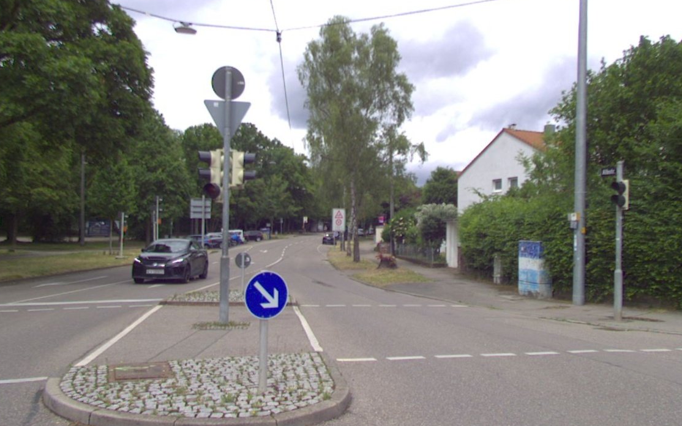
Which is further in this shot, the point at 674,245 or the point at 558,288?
the point at 558,288

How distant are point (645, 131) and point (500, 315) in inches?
252

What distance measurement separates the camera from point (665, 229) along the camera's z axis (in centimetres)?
1478

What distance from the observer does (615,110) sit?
16.9m

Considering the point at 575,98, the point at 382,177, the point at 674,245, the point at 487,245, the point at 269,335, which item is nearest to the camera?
the point at 269,335

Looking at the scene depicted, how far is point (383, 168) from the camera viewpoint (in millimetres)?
38007

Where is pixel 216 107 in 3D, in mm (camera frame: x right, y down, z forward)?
(-2183, -1799, 10700)

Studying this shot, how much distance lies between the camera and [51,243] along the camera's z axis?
172 ft

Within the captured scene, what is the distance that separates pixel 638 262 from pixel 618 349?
662cm

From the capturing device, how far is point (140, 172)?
4848cm

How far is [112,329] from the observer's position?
1083 centimetres

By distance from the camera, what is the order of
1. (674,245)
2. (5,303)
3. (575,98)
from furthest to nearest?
(575,98) > (5,303) > (674,245)

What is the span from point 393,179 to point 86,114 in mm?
19250

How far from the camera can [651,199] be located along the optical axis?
15.1 metres

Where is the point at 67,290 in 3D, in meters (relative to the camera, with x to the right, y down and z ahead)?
(-9.25, 2.54, 20.34)

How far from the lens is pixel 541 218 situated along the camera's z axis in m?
18.2

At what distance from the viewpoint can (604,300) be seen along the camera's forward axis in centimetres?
1645

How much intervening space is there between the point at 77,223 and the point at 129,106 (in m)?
35.9

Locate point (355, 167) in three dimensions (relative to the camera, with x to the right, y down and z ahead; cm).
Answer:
(81, -248, 3433)

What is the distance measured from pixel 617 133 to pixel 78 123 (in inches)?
612

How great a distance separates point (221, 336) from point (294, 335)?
4.11ft

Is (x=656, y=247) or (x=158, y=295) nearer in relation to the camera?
(x=656, y=247)

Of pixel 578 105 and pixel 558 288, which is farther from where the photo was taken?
pixel 558 288
